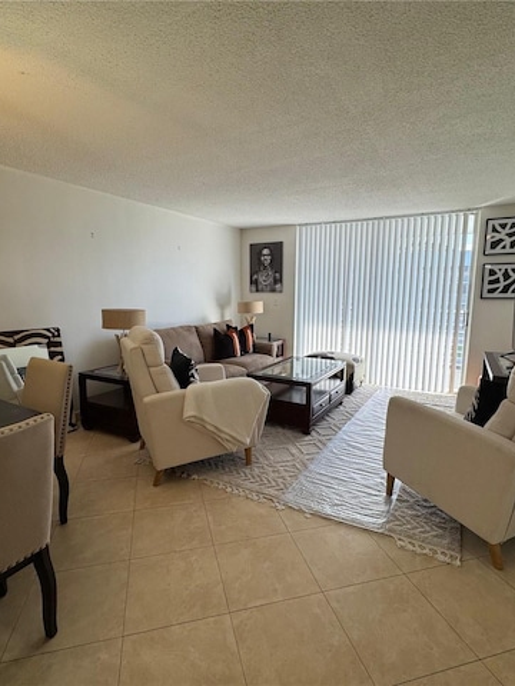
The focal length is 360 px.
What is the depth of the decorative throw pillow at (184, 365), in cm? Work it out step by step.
Edges: (173, 349), (192, 384)
True size ≈ 30.5 cm
Size in pixels = √((192 - 173)² + (384 - 349)²) = 40 px
Distance = focal length · true size / size in pixels = 360 · 30.5 / 40 = 274.5 cm
